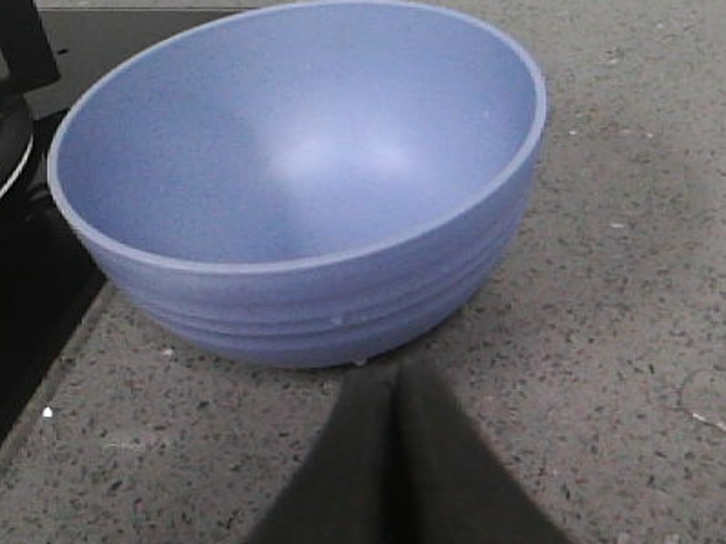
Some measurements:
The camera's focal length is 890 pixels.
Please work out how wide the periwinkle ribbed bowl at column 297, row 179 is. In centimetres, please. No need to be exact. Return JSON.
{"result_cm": 13}
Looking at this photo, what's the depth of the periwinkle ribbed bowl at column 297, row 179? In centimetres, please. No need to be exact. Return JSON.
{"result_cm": 34}
